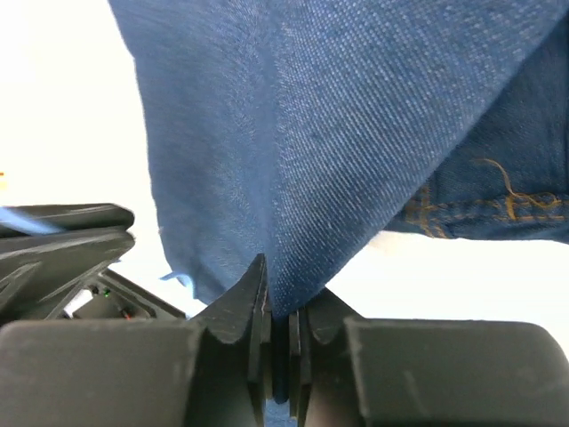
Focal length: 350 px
Find the distance between the spot at (441,304) and the camera. Answer in millimetres. 207 mm
distance from the spot at (441,304) to the spot at (248,331), in millimetres? 175 mm
Depth to the spot at (299,298), please. Answer in millimetres. 91 mm
Is the spot at (248,331) farther from the camera than the spot at (522,24), or is it the other way around? the spot at (522,24)
What is the distance between the spot at (36,197) and the spot at (299,298), measured point to point, in millimetres? 627 mm
